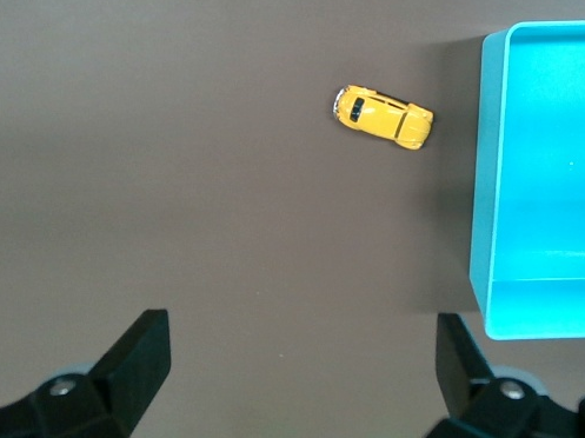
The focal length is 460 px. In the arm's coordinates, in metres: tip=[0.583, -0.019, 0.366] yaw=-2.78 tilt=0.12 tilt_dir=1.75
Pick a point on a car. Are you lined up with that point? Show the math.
Car: pixel (379, 114)
Where the gripper would land: (331, 135)
Gap right in the image: about 0.052 m
Gap up in the image: about 0.028 m
Image right, in the arm's axes = (cos(yaw), sin(yaw)) = (cos(-2.78), sin(-2.78)) = (-0.935, -0.354)
Image up, in the arm's axes = (-sin(yaw), cos(yaw)) = (0.354, -0.935)
Move = gap right * image right + gap up * image up = 0.052 * (-0.935, -0.354) + 0.028 * (0.354, -0.935) = (-0.039, -0.045) m
Target = tip + move = (0.583, -0.019) + (-0.039, -0.045) = (0.544, -0.064) m
Distance to move = sqrt((-0.039)^2 + (-0.045)^2) = 0.060 m
Lined up (within 0.02 m)? 0.060 >= 0.02, so no
